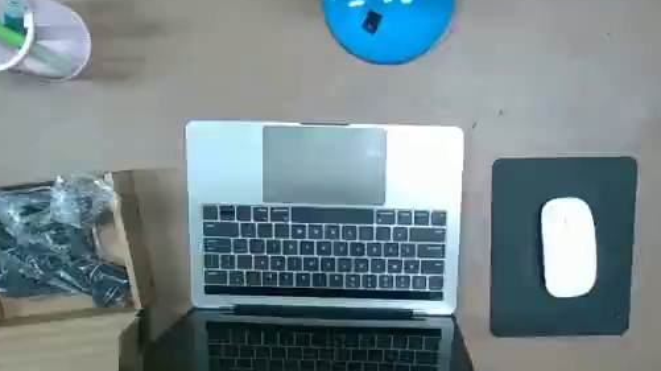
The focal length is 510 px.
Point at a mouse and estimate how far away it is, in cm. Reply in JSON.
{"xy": [570, 246], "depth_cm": 55.6}
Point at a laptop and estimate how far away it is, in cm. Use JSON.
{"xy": [326, 236], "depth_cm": 57.5}
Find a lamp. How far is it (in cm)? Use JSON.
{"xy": [388, 0], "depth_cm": 53.7}
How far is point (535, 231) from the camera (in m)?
0.58
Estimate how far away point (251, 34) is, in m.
0.55
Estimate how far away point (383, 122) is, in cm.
56.1
